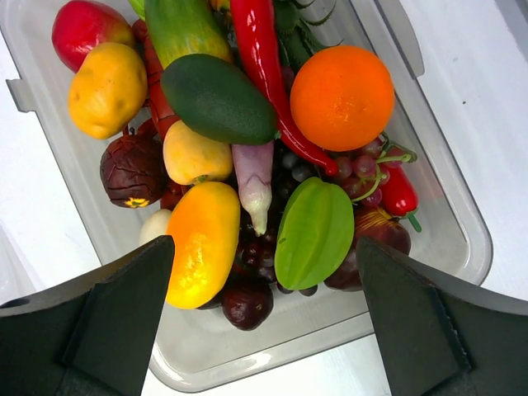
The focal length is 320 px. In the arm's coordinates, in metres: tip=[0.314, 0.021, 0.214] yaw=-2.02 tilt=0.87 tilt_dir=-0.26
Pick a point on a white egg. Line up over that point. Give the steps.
White egg: at (154, 227)
Spot straight below the gripper: (294, 224)
Offset right in the picture ~ -0.138 m
Offset up in the picture ~ -0.007 m
Picture right, in the arm's axes = (cos(yaw), sin(yaw)) = (cos(-2.02), sin(-2.02)) = (-0.434, -0.901)
Picture up, in the arm's axes = (-sin(yaw), cos(yaw)) = (0.901, -0.434)
Move = offset right * picture right + offset up * picture up = -0.138 * (-0.434, -0.901) + (-0.007) * (0.901, -0.434) = (0.054, 0.127) m
Target = tip + move = (0.314, 0.021) + (0.054, 0.127) = (0.368, 0.148) m
Length of the move = sqrt(0.054**2 + 0.127**2) = 0.138 m
Lined up already (within 0.02 m)? 0.138 >= 0.02, so no
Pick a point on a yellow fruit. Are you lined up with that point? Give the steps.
Yellow fruit: at (107, 96)
Spot straight below the gripper: (294, 224)
Offset right in the picture ~ -0.167 m
Offset up in the picture ~ 0.112 m
Picture right, in the arm's axes = (cos(yaw), sin(yaw)) = (cos(-2.02), sin(-2.02)) = (-0.434, -0.901)
Picture up, in the arm's axes = (-sin(yaw), cos(yaw)) = (0.901, -0.434)
Move = offset right * picture right + offset up * picture up = -0.167 * (-0.434, -0.901) + 0.112 * (0.901, -0.434) = (0.173, 0.102) m
Target = tip + move = (0.314, 0.021) + (0.173, 0.102) = (0.487, 0.123) m
Length of the move = sqrt(0.173**2 + 0.102**2) = 0.201 m
Lined up (within 0.02 m)? 0.201 >= 0.02, so no
